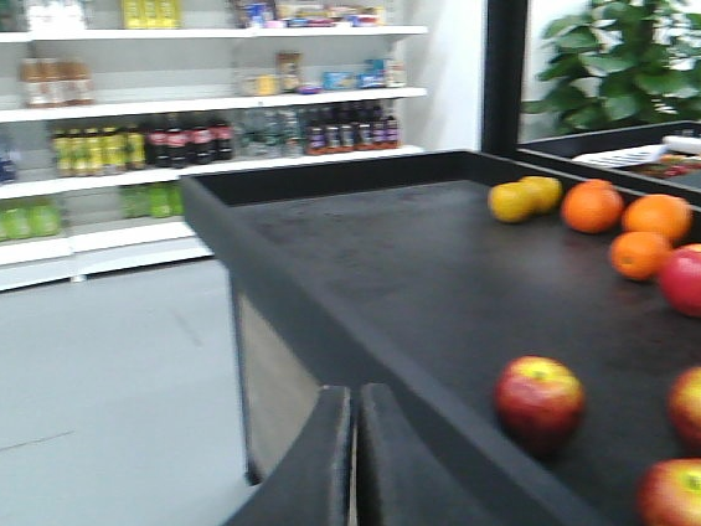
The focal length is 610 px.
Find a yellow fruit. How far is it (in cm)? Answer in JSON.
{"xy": [511, 205], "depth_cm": 117.1}
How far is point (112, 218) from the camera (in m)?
3.085
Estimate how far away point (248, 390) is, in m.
1.345
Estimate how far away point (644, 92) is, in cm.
259.3
